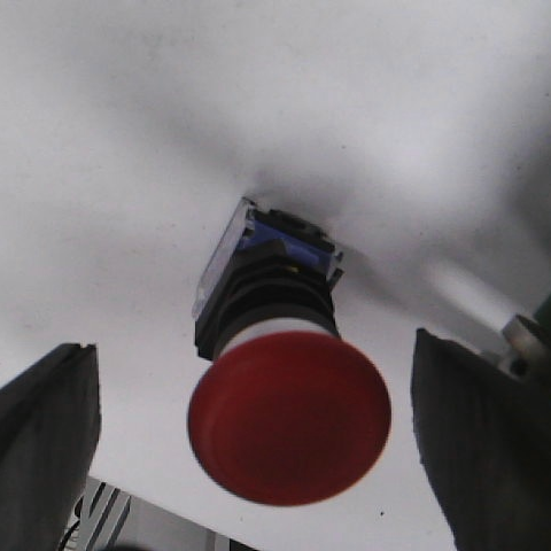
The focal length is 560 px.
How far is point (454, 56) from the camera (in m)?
0.154
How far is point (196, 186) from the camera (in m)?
0.164
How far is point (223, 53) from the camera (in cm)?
15.0
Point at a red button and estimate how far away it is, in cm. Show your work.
Location: (289, 412)
Edges: (188, 418), (389, 418)
Apparent size = 389 - 188 = 201 px
Real size: about 3.7 cm
Depth = focal length * real size / apparent size = 560 * 3.7 / 201 = 10.3 cm
